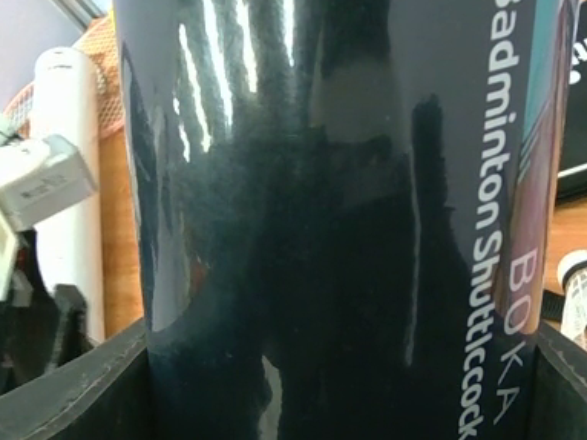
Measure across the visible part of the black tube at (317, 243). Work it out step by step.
True size ≈ 5.8 cm
Edges: (140, 243), (543, 243)
Size in pixels = 543 - 140 = 403 px
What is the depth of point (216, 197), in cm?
8.2
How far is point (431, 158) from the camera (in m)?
0.079
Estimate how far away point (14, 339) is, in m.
0.298
